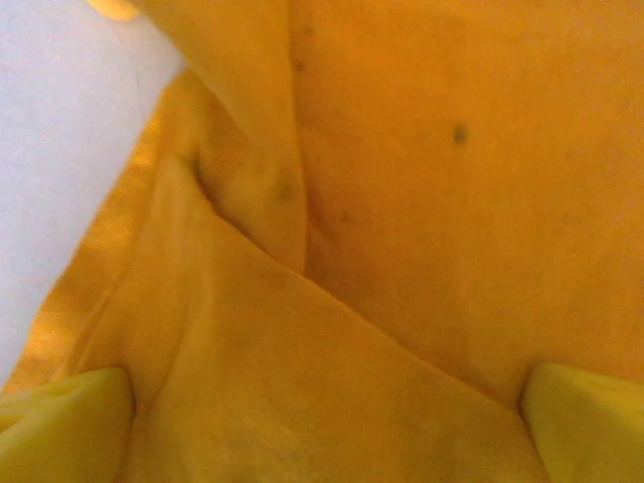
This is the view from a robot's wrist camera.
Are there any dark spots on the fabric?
Yes, there are a few dark spots on it.
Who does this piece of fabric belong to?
I can't tell from the photo who owns it.
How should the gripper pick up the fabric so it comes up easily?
Pinch a raised fold gently
how far is the spot at x=207, y=204 from the orange cloth at pixel x=403, y=201 in real life
Use centimeters. Return JSON.
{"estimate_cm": 4.4}
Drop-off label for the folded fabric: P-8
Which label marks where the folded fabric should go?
P-8
